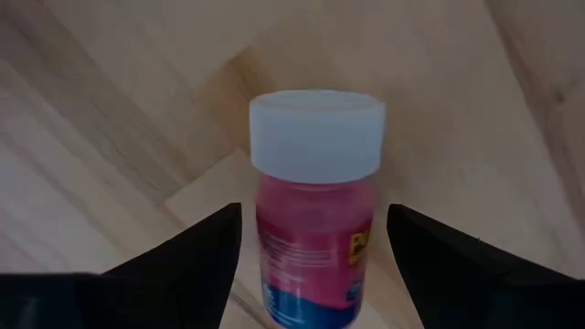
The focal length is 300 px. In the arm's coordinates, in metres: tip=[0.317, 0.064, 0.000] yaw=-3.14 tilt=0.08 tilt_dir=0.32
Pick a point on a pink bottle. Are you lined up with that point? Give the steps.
Pink bottle: at (315, 201)
Going straight down, the gripper lands at: (321, 218)
Offset right in the picture ≈ -0.003 m
Offset up in the picture ≈ 0.017 m
Picture right, in the arm's axes = (cos(yaw), sin(yaw)) = (cos(-3.14), sin(-3.14)) = (-1.000, -0.002)
Picture up, in the arm's axes = (-sin(yaw), cos(yaw)) = (0.002, -1.000)
Move = offset right * picture right + offset up * picture up = -0.003 * (-1.000, -0.002) + 0.017 * (0.002, -1.000) = (0.003, -0.017) m
Target = tip + move = (0.317, 0.064) + (0.003, -0.017) = (0.320, 0.047) m
Distance to move = sqrt(0.003^2 + (-0.017)^2) = 0.017 m
Lined up (within 0.02 m)? 0.017 < 0.02, so yes
